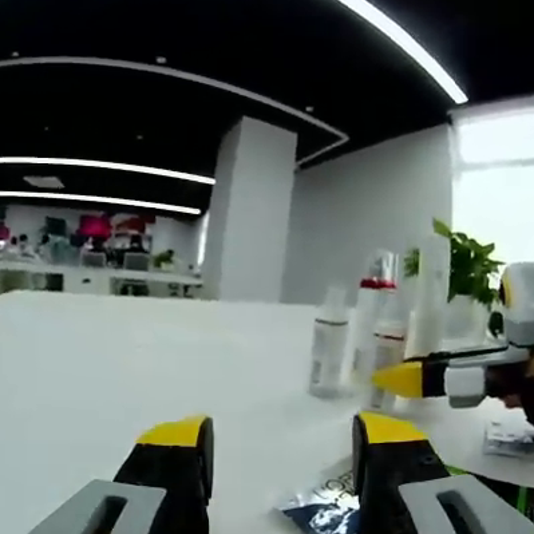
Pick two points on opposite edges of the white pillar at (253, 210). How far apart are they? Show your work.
Physical span ~ 84.9 cm
Opposite edges: (211, 206), (288, 214)
Span in pixels = sqrt((288 - 211)**2 + (214 - 206)**2) = 77 px
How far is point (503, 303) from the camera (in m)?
0.179
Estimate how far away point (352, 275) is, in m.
2.861
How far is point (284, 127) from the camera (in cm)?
292.7
